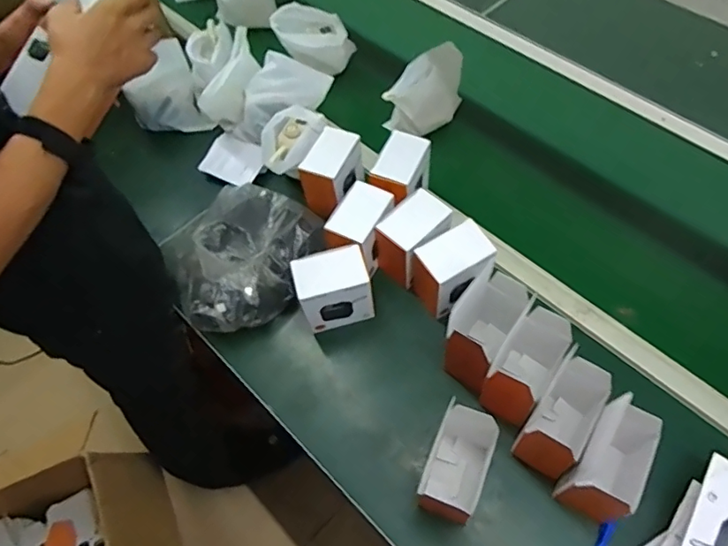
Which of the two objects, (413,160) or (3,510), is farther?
(3,510)

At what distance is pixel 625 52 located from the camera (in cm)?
113.9

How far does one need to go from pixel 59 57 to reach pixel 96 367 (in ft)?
1.846

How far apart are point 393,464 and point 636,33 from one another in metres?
1.036

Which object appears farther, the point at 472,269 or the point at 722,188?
the point at 722,188

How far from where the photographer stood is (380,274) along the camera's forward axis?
0.810 meters

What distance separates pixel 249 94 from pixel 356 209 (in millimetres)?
339

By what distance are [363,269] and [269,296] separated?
0.551ft

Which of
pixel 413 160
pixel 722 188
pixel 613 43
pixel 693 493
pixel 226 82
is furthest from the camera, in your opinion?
pixel 613 43

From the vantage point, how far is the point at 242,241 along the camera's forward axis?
0.833 meters

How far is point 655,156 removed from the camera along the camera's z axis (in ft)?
3.561

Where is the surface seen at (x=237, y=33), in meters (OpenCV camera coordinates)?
(-0.215, -0.408, 0.896)

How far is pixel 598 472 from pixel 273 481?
917 millimetres

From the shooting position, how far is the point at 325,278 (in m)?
0.700

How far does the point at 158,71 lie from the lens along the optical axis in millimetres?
926

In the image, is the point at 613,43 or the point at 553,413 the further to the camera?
the point at 613,43

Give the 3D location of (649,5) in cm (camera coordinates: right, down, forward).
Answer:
(60.0, -56.1, 107.5)

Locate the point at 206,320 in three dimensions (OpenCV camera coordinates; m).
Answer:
(-0.229, 0.069, 0.766)

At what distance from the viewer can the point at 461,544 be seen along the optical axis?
635 millimetres

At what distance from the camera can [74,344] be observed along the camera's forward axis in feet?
2.822

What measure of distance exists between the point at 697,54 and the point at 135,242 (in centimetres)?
114.8

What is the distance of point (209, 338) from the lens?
2.529ft

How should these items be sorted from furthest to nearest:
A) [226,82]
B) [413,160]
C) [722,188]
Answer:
[722,188], [226,82], [413,160]
